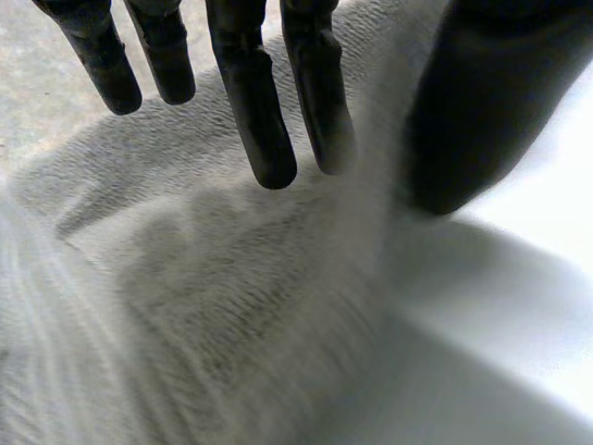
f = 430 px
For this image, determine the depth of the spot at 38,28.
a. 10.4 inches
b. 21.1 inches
b. 21.1 inches
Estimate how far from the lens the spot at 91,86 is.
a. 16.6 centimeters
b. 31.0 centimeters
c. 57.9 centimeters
c. 57.9 centimeters
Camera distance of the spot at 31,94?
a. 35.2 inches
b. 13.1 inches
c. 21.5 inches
c. 21.5 inches
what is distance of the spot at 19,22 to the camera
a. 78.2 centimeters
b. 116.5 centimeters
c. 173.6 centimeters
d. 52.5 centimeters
d. 52.5 centimeters
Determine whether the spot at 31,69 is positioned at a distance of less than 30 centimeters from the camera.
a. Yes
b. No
b. No
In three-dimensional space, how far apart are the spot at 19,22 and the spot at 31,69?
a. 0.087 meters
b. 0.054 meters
b. 0.054 meters
